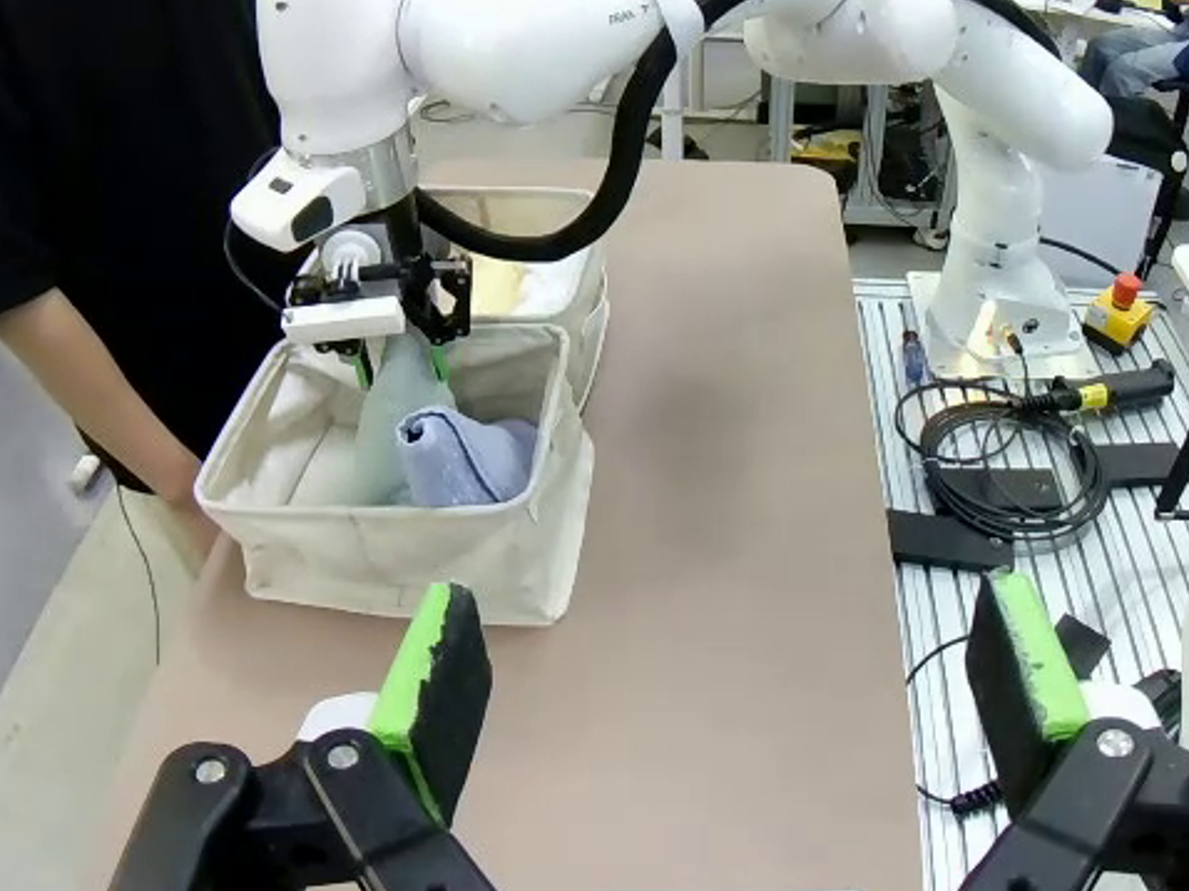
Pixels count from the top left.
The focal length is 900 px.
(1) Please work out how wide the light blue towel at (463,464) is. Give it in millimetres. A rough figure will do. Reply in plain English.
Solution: 60 mm
